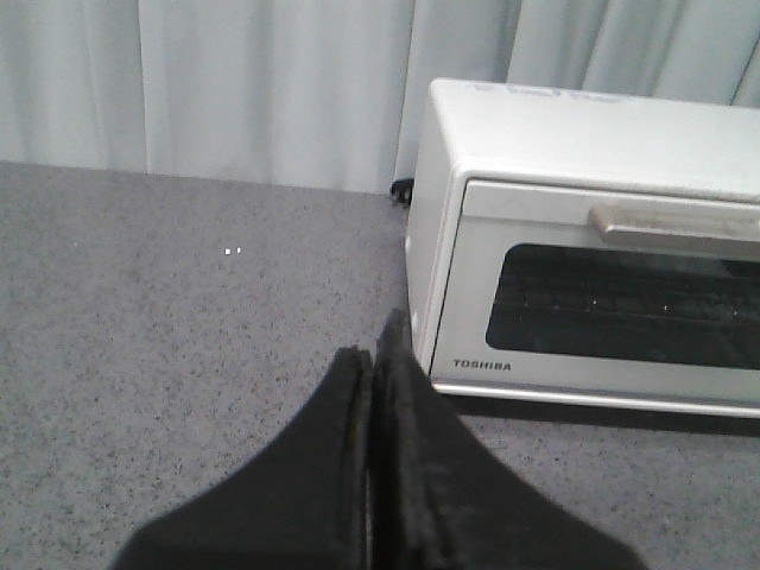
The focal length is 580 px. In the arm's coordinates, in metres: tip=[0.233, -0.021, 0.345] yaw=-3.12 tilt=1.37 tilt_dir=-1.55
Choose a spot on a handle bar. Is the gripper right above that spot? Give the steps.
Handle bar: at (671, 221)
Going straight down, the gripper lands at: (378, 427)
Offset right in the picture ≈ 0.167 m
Offset up in the picture ≈ 0.208 m
Picture right, in the arm's axes = (cos(yaw), sin(yaw)) = (cos(-3.12), sin(-3.12)) = (-1.000, -0.022)
Picture up, in the arm's axes = (-sin(yaw), cos(yaw)) = (0.022, -1.000)
Move = offset right × picture right + offset up × picture up = 0.167 × (-1.000, -0.022) + 0.208 × (0.022, -1.000) = (-0.162, -0.212) m
Target = tip + move = (0.233, -0.021) + (-0.162, -0.212) = (0.071, -0.233) m
Distance to move = √((-0.162)² + (-0.212)²) = 0.267 m
Lined up (within 0.02 m)? 0.267 ≥ 0.02, so no
